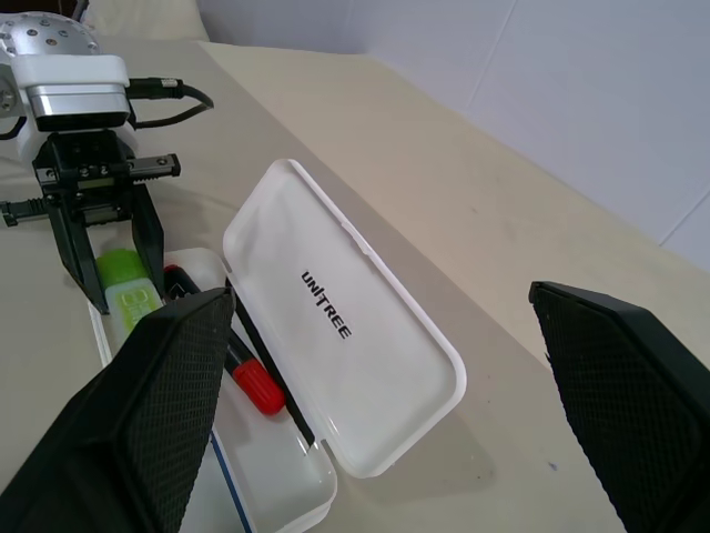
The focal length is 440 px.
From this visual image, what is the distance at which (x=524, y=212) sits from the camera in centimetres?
58.0

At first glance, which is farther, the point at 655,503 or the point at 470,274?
the point at 470,274

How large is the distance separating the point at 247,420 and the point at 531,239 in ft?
1.340

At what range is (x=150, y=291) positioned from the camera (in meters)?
0.258

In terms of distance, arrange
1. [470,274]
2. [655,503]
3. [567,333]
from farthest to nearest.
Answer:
1. [470,274]
2. [567,333]
3. [655,503]

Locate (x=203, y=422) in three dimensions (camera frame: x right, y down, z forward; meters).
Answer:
(-0.027, 0.029, 0.081)

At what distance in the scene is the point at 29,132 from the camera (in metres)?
0.232

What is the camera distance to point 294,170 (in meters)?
0.293

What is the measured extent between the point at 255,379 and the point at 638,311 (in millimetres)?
225

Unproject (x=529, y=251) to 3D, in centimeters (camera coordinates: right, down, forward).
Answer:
(21.0, -1.7, 50.3)

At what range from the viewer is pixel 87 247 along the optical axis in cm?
24.6

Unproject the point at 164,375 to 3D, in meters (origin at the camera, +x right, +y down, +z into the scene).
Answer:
(-0.028, 0.017, 0.065)

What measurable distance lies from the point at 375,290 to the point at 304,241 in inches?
2.68

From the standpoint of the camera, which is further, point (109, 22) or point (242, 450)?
point (109, 22)

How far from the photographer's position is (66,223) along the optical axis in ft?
0.799

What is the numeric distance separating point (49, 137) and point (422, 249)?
0.324 m

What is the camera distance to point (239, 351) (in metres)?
0.274

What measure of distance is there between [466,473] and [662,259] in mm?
496

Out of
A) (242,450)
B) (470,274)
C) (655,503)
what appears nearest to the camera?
(655,503)

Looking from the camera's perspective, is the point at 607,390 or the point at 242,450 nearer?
the point at 607,390

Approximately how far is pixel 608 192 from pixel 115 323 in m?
0.717

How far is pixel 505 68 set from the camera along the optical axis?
754 millimetres

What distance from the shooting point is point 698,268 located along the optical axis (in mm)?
595
